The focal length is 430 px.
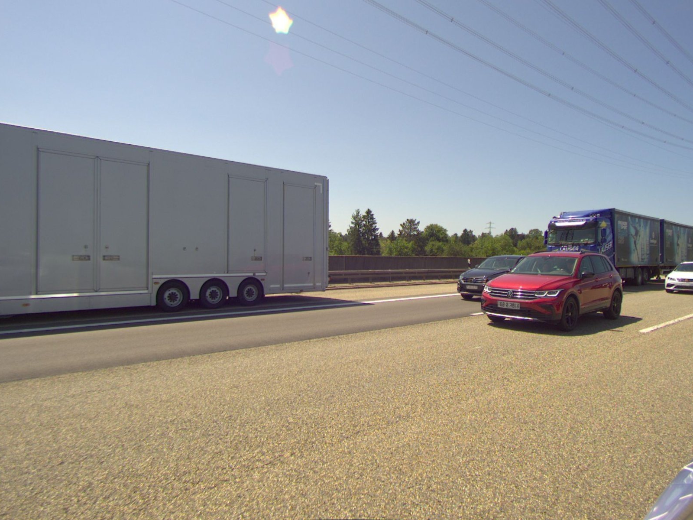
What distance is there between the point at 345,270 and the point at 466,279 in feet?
24.8

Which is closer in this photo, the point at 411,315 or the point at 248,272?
the point at 411,315

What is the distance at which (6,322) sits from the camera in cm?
920

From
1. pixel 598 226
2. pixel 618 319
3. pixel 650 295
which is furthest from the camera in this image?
pixel 598 226

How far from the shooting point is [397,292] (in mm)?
17274

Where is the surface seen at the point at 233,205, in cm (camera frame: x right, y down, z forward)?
(-321, -148, 1222)

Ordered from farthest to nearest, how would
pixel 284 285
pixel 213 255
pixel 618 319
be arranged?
1. pixel 284 285
2. pixel 213 255
3. pixel 618 319

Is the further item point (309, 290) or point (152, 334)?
point (309, 290)

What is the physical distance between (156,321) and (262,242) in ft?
13.5

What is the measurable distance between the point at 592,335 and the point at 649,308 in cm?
584

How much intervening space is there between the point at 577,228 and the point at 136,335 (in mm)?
21738

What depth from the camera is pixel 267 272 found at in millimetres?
12905

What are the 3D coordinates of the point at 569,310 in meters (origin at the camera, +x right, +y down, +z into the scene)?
(4.51, 0.98, 8.65)

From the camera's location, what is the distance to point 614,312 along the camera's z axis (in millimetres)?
10392

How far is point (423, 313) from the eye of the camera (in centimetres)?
1104

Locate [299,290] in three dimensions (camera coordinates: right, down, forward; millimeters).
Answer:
(-1478, 940, 13660)

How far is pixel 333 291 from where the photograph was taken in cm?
1744

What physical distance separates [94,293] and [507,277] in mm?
9402

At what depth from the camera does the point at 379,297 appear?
15274 millimetres

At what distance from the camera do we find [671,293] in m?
17.9

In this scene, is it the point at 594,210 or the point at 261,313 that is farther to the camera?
the point at 594,210

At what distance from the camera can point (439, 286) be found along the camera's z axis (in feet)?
67.4

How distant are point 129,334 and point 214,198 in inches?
194
